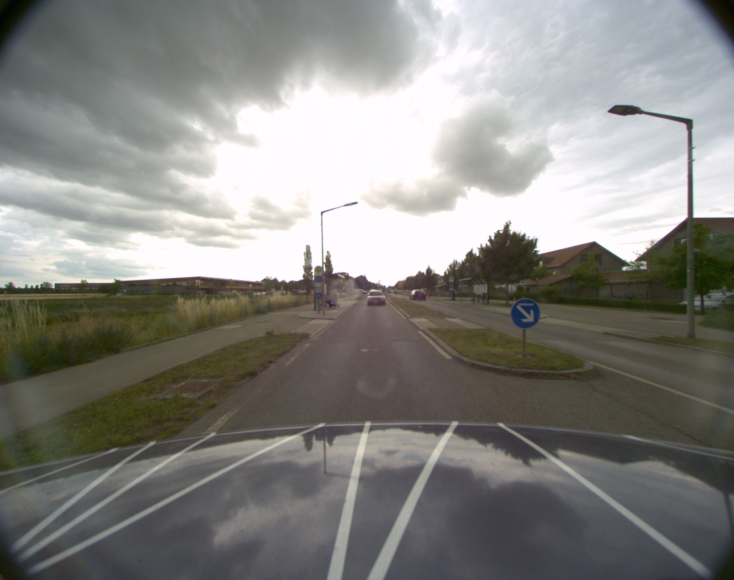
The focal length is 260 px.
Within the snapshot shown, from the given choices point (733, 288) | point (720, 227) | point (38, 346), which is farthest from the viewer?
point (720, 227)

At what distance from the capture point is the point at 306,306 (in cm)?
2573

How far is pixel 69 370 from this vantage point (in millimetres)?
6010

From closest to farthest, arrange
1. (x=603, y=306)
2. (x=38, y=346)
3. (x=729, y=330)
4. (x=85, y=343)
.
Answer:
1. (x=38, y=346)
2. (x=85, y=343)
3. (x=729, y=330)
4. (x=603, y=306)

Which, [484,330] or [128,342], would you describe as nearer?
[128,342]

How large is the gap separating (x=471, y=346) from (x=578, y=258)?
5380 centimetres

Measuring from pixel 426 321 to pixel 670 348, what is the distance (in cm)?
792

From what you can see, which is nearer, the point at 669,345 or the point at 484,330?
the point at 669,345

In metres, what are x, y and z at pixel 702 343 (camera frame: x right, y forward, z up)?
(9.87, 7.63, -1.48)

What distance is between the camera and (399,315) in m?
15.8

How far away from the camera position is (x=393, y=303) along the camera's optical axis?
26.6m

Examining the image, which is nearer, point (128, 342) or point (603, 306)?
point (128, 342)

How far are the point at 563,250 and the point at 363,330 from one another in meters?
60.3

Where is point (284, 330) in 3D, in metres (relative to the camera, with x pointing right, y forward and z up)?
(-3.47, 10.69, -1.54)

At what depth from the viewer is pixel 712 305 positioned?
16.2m

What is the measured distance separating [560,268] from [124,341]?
58.5 metres

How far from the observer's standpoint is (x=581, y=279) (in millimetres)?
27220

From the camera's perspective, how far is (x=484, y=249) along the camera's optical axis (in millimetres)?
21648

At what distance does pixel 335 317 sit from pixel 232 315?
17.8ft

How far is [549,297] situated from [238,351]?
27.5 m

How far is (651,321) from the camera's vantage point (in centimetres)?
1259

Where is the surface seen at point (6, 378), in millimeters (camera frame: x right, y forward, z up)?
(-7106, 5058, -1686)

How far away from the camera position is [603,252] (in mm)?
46663
